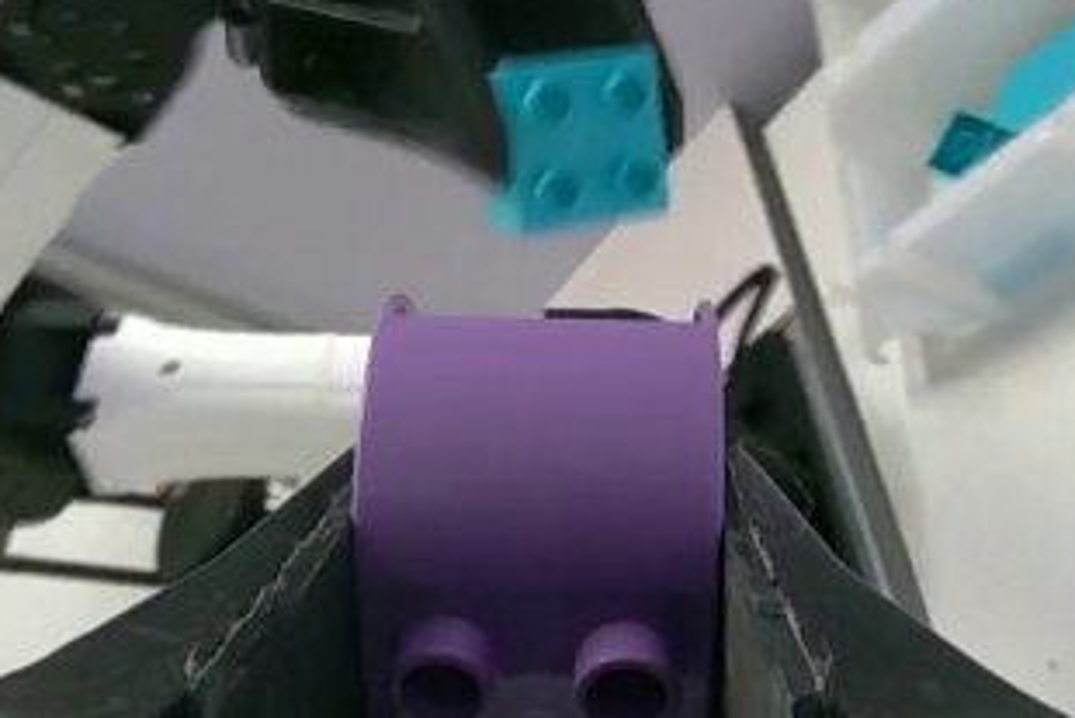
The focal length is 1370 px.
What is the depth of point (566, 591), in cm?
11.5
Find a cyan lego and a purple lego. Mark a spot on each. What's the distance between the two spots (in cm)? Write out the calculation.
Cyan lego: pixel (584, 116), depth ≈ 25.7 cm
Purple lego: pixel (539, 456), depth ≈ 11.6 cm
Difference across the image ≈ 4.8 cm
Depth difference = 25.7 - 11.6 = 14.1 cm
Straight-line distance = √(difference across the image² + depth difference²) = √(4.8² + 14.1²) = 14.9 cm
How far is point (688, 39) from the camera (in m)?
0.825
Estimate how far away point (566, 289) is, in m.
0.937
